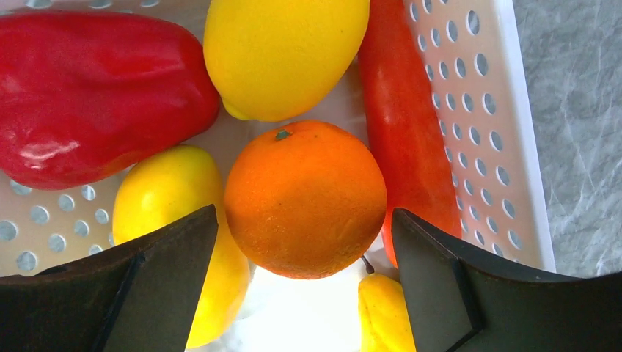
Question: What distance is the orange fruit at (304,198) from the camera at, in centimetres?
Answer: The depth is 12.7 centimetres.

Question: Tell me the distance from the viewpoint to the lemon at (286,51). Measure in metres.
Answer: It's roughly 0.122 metres from the lens.

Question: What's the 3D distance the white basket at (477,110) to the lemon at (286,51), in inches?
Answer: The distance is about 3.2 inches.

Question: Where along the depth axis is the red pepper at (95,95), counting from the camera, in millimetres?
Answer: About 123 millimetres.

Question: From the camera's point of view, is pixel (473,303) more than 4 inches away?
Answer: no

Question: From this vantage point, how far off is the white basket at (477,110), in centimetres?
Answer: The depth is 12.9 centimetres.

